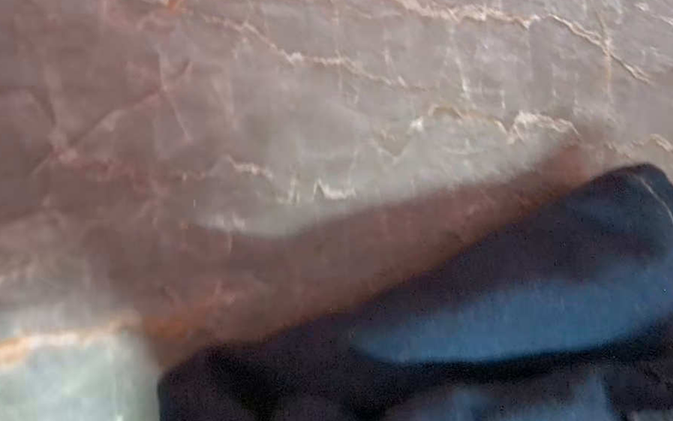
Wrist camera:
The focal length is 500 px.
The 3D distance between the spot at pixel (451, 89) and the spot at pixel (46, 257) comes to 15.5 cm.
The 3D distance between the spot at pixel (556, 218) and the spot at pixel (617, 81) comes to 9.2 cm.
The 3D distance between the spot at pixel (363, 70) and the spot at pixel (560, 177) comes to 10.4 cm.
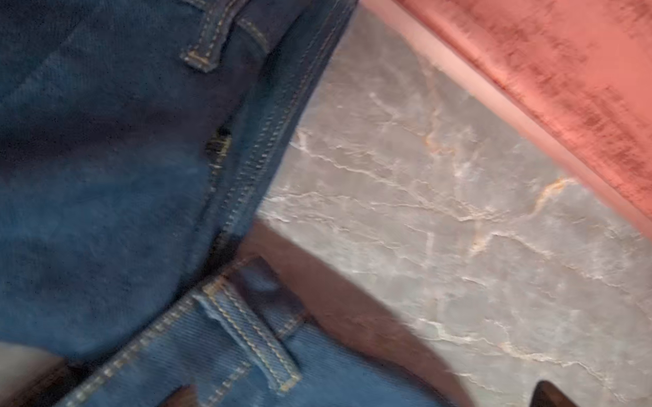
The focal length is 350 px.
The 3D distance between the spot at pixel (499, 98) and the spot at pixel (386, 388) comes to 20.2 cm.
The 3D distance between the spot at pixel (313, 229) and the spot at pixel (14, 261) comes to 12.6 cm.
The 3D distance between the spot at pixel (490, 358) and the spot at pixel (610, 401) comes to 13.0 cm.
